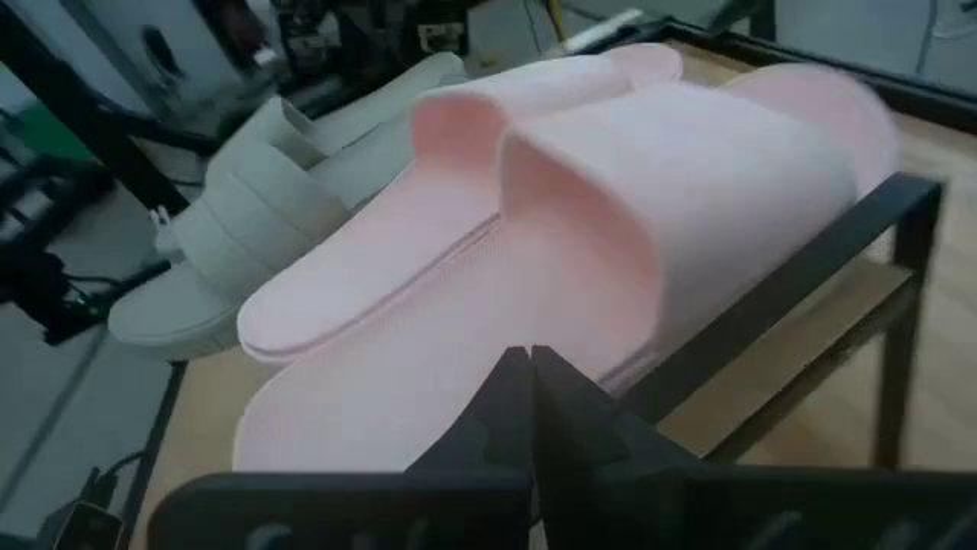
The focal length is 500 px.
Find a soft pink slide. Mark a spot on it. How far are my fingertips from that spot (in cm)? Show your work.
Where the fingertips would meet: pixel (533, 362), depth ≈ 10.9 cm
Soft pink slide: pixel (429, 216), depth ≈ 22.9 cm
Ahead = object depth - fingertip depth = 22.9 - 10.9 = 12.0 cm
Right of the fingertips ≈ -3.6 cm
Down from the fingertips ≈ -4.7 cm
Distance = √(ahead² + right² + down²) = √(12.0² + (-3.6)² + (-4.7)²) = 13.4 cm
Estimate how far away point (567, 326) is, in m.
0.151
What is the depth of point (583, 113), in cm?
17.1
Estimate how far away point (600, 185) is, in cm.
13.5
